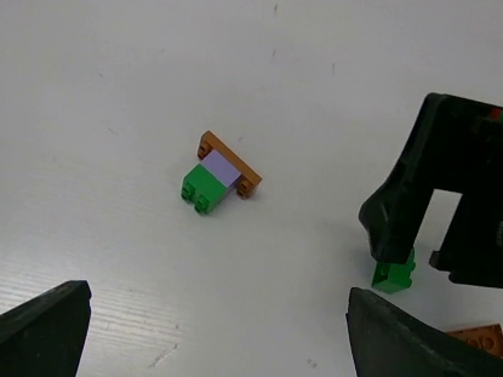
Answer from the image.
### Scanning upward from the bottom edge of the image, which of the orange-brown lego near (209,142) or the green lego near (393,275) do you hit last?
The orange-brown lego.

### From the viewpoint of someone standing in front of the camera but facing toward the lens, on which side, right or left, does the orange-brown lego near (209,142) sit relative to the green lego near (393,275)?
Right.

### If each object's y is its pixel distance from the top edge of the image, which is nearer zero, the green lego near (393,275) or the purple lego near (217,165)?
The purple lego.

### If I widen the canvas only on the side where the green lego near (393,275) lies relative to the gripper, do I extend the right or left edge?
Right.

